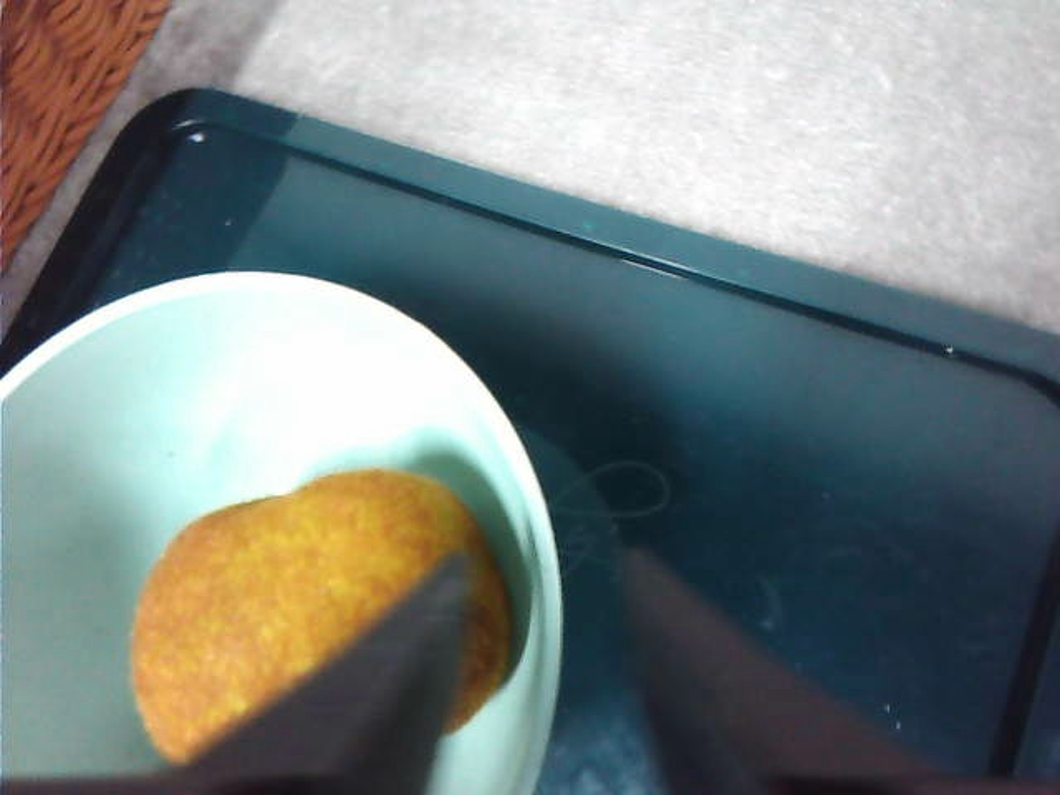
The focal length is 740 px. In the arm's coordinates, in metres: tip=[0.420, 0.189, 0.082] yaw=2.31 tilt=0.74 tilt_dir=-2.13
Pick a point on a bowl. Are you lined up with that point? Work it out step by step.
Bowl: at (204, 393)
Spot straight below the gripper: (549, 574)
Offset right in the picture ≈ -0.075 m
Offset up in the picture ≈ 0.039 m
Picture right, in the arm's axes = (cos(yaw), sin(yaw)) = (cos(2.31), sin(2.31)) = (-0.674, 0.739)
Picture up, in the arm's axes = (-sin(yaw), cos(yaw)) = (-0.739, -0.674)
Move = offset right * picture right + offset up * picture up = -0.075 * (-0.674, 0.739) + 0.039 * (-0.739, -0.674) = (0.022, -0.082) m
Target = tip + move = (0.420, 0.189) + (0.022, -0.082) = (0.442, 0.107) m
Length of the move = sqrt(0.022^2 + (-0.082)^2) = 0.085 m
Lined up (within 0.02 m)? 0.085 >= 0.02, so no
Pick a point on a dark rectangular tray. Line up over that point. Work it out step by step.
Dark rectangular tray: at (830, 443)
Spot straight below the gripper: (549, 574)
Offset right in the picture ≈ 0.053 m
Offset up in the picture ≈ 0.031 m
Picture right, in the arm's axes = (cos(yaw), sin(yaw)) = (cos(2.31), sin(2.31)) = (-0.674, 0.739)
Picture up, in the arm's axes = (-sin(yaw), cos(yaw)) = (-0.739, -0.674)
Move = offset right * picture right + offset up * picture up = 0.053 * (-0.674, 0.739) + 0.031 * (-0.739, -0.674) = (-0.059, 0.018) m
Target = tip + move = (0.420, 0.189) + (-0.059, 0.018) = (0.361, 0.207) m
Length of the move = sqrt((-0.059)^2 + 0.018^2) = 0.062 m
Already lined up (within 0.02 m)? 0.062 >= 0.02, so no
